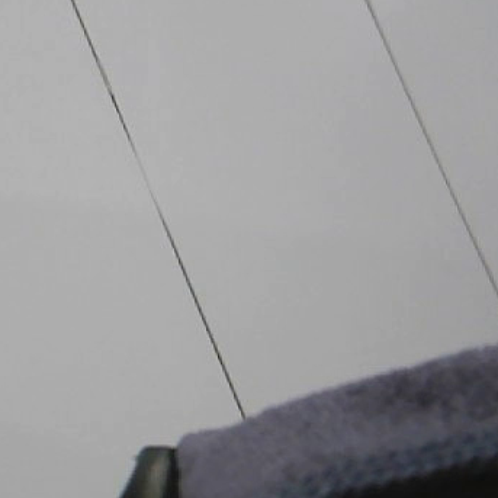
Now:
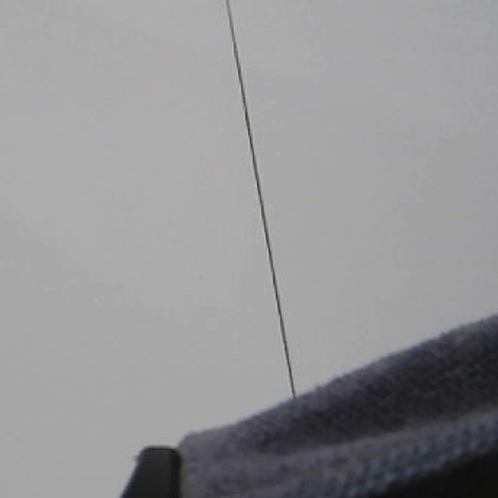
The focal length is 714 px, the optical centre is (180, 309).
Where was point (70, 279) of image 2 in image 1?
[16, 456]
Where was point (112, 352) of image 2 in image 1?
out of view
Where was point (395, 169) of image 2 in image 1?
[322, 281]
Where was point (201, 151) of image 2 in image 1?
[126, 302]
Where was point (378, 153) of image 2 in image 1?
[301, 270]
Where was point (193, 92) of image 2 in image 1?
[107, 248]
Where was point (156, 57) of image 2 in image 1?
[63, 224]
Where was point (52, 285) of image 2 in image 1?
out of view
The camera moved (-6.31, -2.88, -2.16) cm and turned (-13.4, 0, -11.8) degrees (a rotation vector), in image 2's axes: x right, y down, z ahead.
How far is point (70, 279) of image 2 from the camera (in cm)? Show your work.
In image 1: (16, 456)
Lens distortion: small
Without the rotation = (16, 456) rotated by (13.4, 0, 11.8) degrees = (9, 252)
Shift in x = 9 − 70 = -61 px
Pixels from centre = 9 − 180 = -171 px
Depth = (focal length × move right − pixels from centre × move ahead) ÷ shift = (714 × (-6.31) − (-171) × (-2.16)) ÷ (-61) = (-4505.34 − 369.36) ÷ (-61) = -4874.7 ÷ (-61) = 79.9 cm
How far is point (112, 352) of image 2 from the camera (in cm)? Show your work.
In image 1: out of view, so can't triangulate
Estimated depth ≈ 82.9 cm
